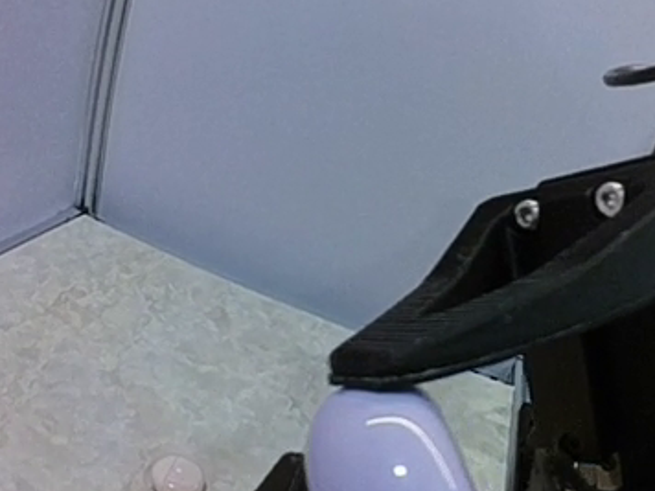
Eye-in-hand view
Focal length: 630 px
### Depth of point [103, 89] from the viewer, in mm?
934

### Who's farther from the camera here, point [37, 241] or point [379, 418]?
point [37, 241]

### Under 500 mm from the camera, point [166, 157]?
Nope.

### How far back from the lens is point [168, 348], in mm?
734

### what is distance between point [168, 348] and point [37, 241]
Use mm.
284

